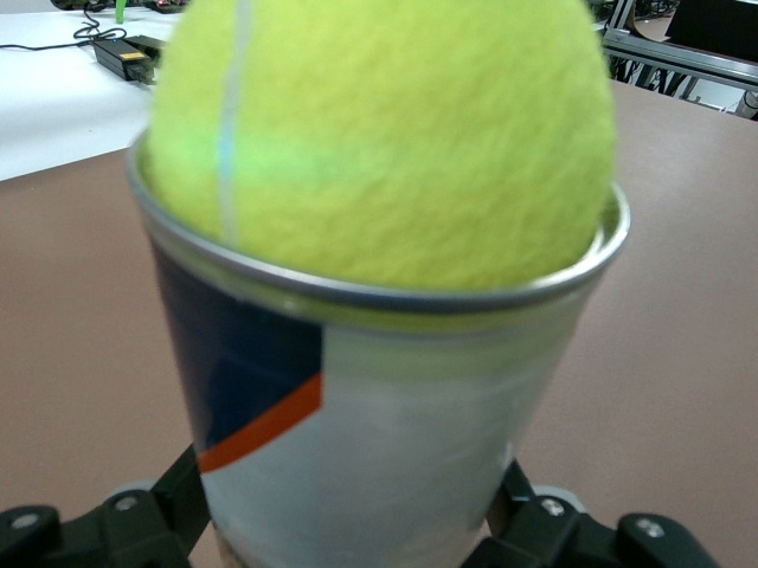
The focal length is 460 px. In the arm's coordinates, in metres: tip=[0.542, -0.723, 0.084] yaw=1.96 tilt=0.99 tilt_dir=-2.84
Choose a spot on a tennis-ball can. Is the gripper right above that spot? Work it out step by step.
Tennis-ball can: at (359, 413)
Spot straight below the gripper: (341, 556)
Error right in the picture ≈ -0.004 m
Error up in the picture ≈ -0.043 m (measured parallel to the ground, though from here the point appears above the landing spot)
Picture right, in the arm's axes = (cos(yaw), sin(yaw)) = (cos(1.96), sin(1.96)) = (-0.379, 0.925)
Picture up, in the arm's axes = (-sin(yaw), cos(yaw)) = (-0.925, -0.379)
Move = error right · picture right + error up · picture up = -0.004 · (-0.379, 0.925) + (-0.043) · (-0.925, -0.379) = (0.041, 0.013) m
Goal = tip + move = (0.542, -0.723) + (0.041, 0.013) = (0.583, -0.710) m
Distance to move = √(0.041² + 0.013²) = 0.043 m
Lined up (within 0.02 m)? 0.043 ≥ 0.02, so no
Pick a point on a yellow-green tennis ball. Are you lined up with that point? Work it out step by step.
Yellow-green tennis ball: at (387, 142)
Spot straight below the gripper: (341, 556)
Error right in the picture ≈ -0.004 m
Error up in the picture ≈ -0.028 m (measured parallel to the ground, though from here the point appears above the landing spot)
Picture right, in the arm's axes = (cos(yaw), sin(yaw)) = (cos(1.96), sin(1.96)) = (-0.379, 0.925)
Picture up, in the arm's axes = (-sin(yaw), cos(yaw)) = (-0.925, -0.379)
Move = error right · picture right + error up · picture up = -0.004 · (-0.379, 0.925) + (-0.028) · (-0.925, -0.379) = (0.027, 0.007) m
Goal = tip + move = (0.542, -0.723) + (0.027, 0.007) = (0.569, -0.716) m
Distance to move = √(0.027² + 0.007²) = 0.028 m
Lined up (within 0.02 m)? 0.028 ≥ 0.02, so no
